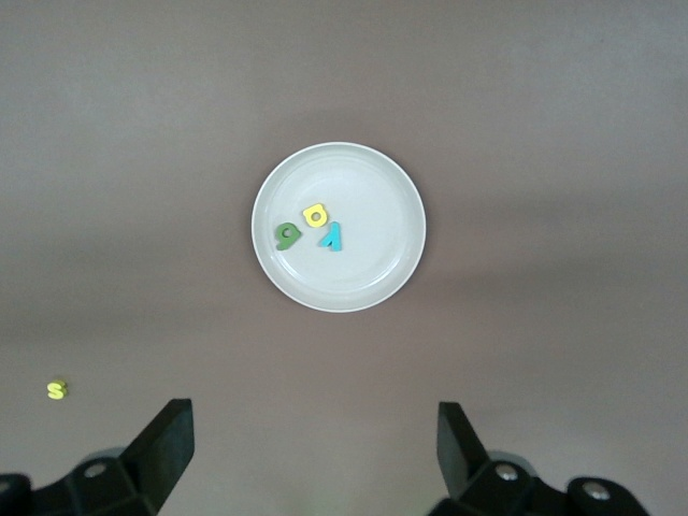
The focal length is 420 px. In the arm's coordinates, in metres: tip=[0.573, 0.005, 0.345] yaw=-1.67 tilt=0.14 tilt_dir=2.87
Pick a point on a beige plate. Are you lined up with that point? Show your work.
Beige plate: pixel (366, 194)
Spot straight below the gripper: (341, 236)
Error right in the picture ≈ 0.029 m
Error up in the picture ≈ 0.050 m
Picture right, in the arm's axes = (cos(yaw), sin(yaw)) = (cos(-1.67), sin(-1.67)) = (-0.099, -0.995)
Picture up, in the arm's axes = (-sin(yaw), cos(yaw)) = (0.995, -0.099)
Move = error right × picture right + error up × picture up = 0.029 × (-0.099, -0.995) + 0.050 × (0.995, -0.099) = (0.047, -0.034) m
Goal = tip + move = (0.573, 0.005) + (0.047, -0.034) = (0.620, -0.029) m
Length of the move = √(0.047² + (-0.034)²) = 0.058 m
Lined up (within 0.02 m)? 0.058 ≥ 0.02, so no
